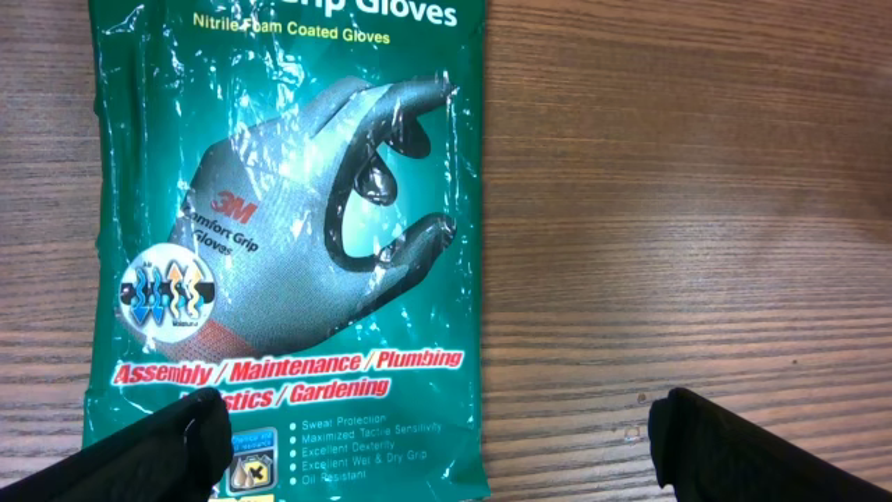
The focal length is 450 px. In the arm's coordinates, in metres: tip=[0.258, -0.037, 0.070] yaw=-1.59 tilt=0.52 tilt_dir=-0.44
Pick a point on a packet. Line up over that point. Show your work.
Packet: pixel (289, 110)
Spot straight below the gripper: (401, 347)
Offset right in the image ≈ -0.039 m
Offset up in the image ≈ 0.082 m
Image right, in the arm's axes = (cos(yaw), sin(yaw)) = (cos(-1.59), sin(-1.59)) = (-0.019, -1.000)
Image up, in the arm's axes = (-sin(yaw), cos(yaw)) = (1.000, -0.019)
Move = offset right × image right + offset up × image up = -0.039 × (-0.019, -1.000) + 0.082 × (1.000, -0.019) = (0.083, 0.037) m
New position = tip + move = (0.258, -0.037) + (0.083, 0.037) = (0.341, 0.000) m
Length of the move = √(0.083² + 0.037²) = 0.091 m
Lined up already (within 0.02 m)? 0.091 ≥ 0.02, so no
